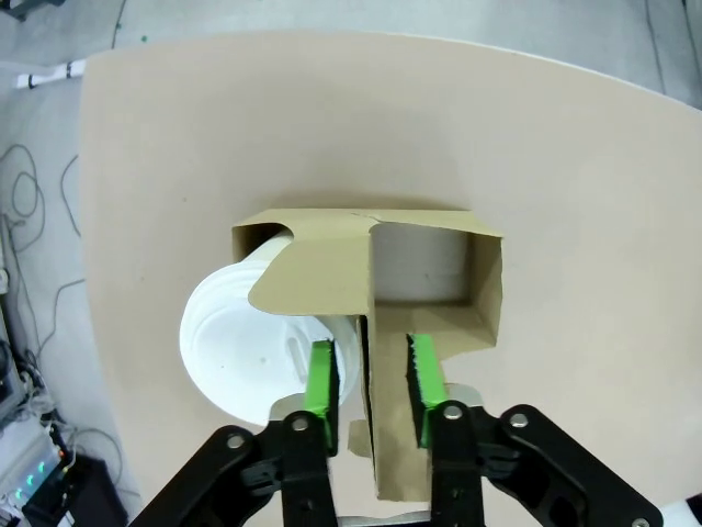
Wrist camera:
1. Please tell me the depth of the point at (298, 197) as seen from the camera. Use inches. Round it. Number only.
13
2. Which is at less depth: the point at (233, 323) or the point at (94, 174)?
point at (233, 323)
3. How far apart are the point at (233, 323) and the point at (440, 509) in real space, point to point, in inches? Round it. Number only.
5
4. Who's closer to the camera, the point at (20, 239) or the point at (440, 509)?
point at (440, 509)
5. Estimate how far from the lens the point at (548, 474) is. Use inches. Round it. Number only.
3
6. Next, the distance between the point at (20, 239) and the point at (94, 174). Use inches. Round it. Number only.
62
